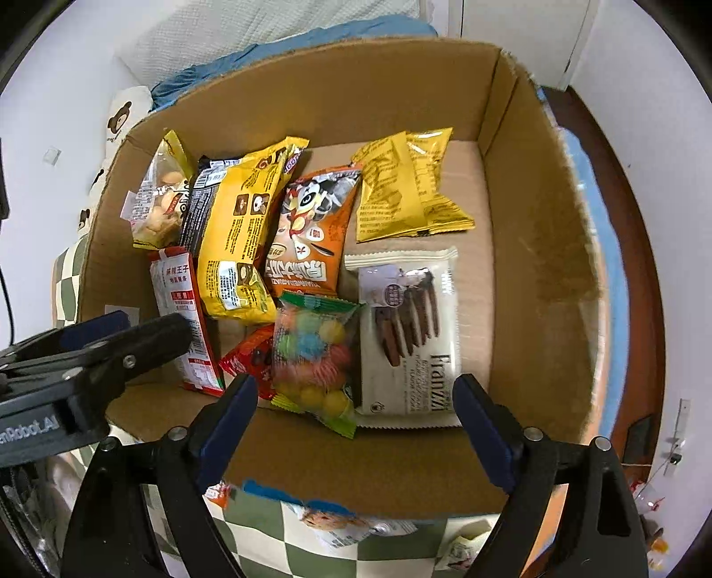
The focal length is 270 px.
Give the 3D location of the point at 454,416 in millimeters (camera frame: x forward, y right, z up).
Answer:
(156, 64, -74)

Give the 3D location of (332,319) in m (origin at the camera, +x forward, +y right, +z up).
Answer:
(0.170, -0.014, -0.012)

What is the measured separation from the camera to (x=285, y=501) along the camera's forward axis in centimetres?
8.8

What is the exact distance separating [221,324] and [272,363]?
7.5 centimetres

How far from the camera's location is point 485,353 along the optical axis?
0.18 meters

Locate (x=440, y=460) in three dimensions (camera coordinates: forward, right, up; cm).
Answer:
(12.5, 4.6, -8.6)

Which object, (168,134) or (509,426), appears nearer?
(509,426)

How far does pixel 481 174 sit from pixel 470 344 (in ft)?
0.44

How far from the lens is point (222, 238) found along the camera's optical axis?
0.19 metres

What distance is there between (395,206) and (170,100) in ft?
0.68

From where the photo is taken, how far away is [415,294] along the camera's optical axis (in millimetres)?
162

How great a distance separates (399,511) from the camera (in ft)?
0.27

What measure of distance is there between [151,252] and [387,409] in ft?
0.73

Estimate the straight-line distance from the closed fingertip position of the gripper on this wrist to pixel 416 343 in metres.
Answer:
0.05

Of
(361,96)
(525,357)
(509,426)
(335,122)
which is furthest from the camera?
(335,122)

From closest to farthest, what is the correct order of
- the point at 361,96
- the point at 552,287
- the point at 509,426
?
the point at 509,426
the point at 552,287
the point at 361,96

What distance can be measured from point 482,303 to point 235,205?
19.7cm

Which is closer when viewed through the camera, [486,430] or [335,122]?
[486,430]

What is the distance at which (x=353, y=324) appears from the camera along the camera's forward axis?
0.17 meters

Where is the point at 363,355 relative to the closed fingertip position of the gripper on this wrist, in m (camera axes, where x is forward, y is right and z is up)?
(0.035, 0.005, 0.004)

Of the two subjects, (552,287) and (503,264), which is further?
(503,264)

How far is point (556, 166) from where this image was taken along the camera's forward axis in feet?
0.30

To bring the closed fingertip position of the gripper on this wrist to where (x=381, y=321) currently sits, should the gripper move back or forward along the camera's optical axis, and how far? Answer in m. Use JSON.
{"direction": "forward", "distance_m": 0.035}

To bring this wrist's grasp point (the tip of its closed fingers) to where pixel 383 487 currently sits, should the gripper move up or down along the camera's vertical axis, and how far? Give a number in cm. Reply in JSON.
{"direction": "down", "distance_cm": 4.7}

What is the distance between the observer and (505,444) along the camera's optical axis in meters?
0.07

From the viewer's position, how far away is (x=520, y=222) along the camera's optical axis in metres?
0.14

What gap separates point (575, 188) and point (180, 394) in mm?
309
